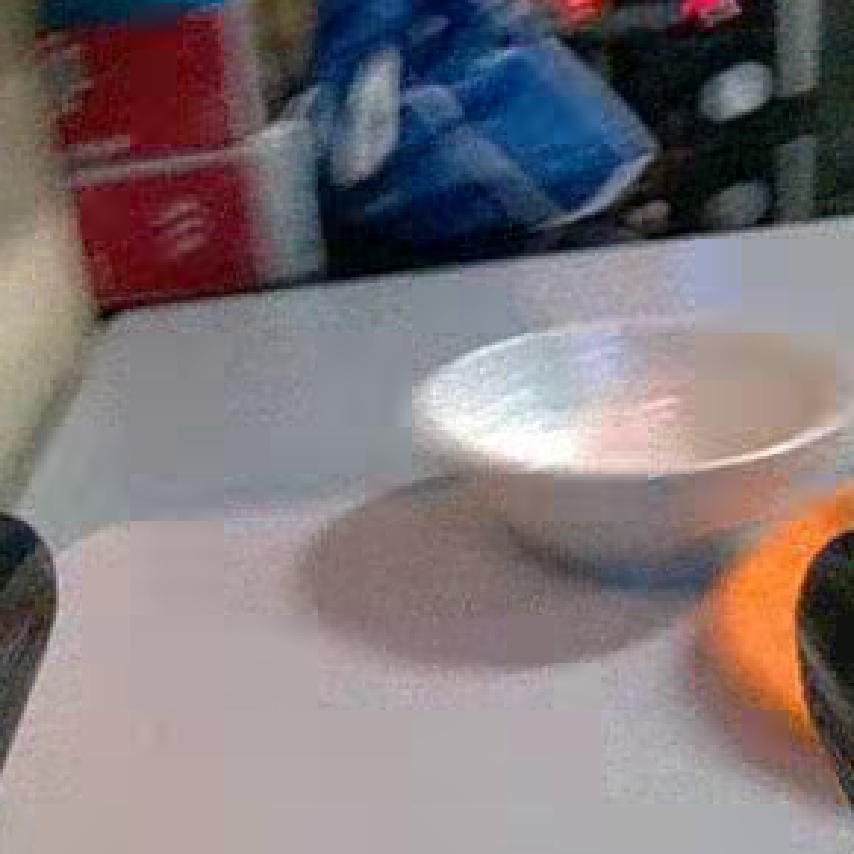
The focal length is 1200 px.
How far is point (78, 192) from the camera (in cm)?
90.6
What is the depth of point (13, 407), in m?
0.73
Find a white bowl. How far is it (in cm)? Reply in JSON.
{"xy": [643, 431], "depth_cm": 50.1}
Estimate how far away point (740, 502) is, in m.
0.40
